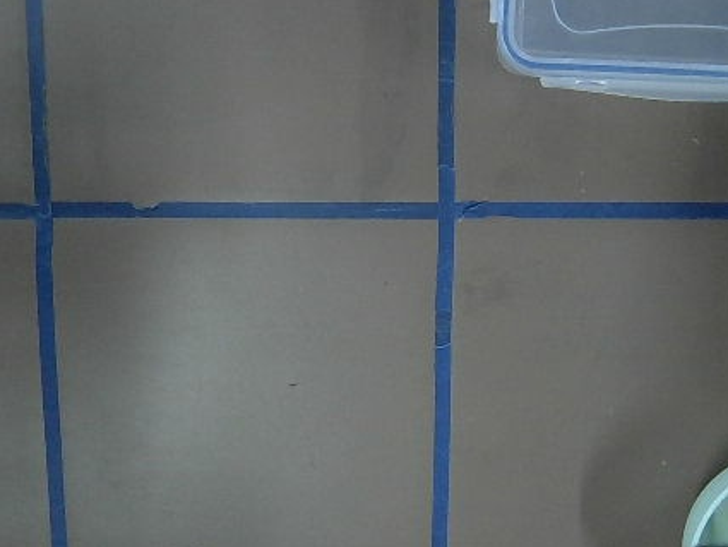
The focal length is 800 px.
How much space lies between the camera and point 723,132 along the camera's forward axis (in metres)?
0.465

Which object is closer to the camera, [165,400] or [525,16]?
[525,16]

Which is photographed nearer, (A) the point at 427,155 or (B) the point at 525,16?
(B) the point at 525,16

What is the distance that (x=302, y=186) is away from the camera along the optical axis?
18.77 inches

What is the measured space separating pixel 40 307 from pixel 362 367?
0.654 ft

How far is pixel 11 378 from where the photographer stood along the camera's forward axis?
19.57 inches

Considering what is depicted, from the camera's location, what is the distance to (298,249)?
0.482 meters

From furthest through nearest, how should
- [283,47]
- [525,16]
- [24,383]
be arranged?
[24,383] → [283,47] → [525,16]

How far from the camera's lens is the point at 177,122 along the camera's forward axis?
47.4cm

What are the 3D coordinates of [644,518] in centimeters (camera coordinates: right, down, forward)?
(17.7, 15.5, 49.7)

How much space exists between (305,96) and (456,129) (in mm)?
91

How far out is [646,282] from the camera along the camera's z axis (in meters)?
0.478

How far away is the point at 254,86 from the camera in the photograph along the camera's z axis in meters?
0.470

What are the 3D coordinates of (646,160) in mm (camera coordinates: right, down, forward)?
(167, -67, 468)

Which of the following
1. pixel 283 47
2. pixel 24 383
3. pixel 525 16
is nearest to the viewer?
pixel 525 16

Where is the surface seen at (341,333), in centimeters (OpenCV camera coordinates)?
(-1.4, 3.7, 48.8)

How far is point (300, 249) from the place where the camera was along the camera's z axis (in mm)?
482

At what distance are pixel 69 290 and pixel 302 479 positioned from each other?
184mm

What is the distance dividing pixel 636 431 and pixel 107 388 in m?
0.329

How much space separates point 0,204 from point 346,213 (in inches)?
8.16

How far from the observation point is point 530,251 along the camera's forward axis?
1.566ft

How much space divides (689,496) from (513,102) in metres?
0.269
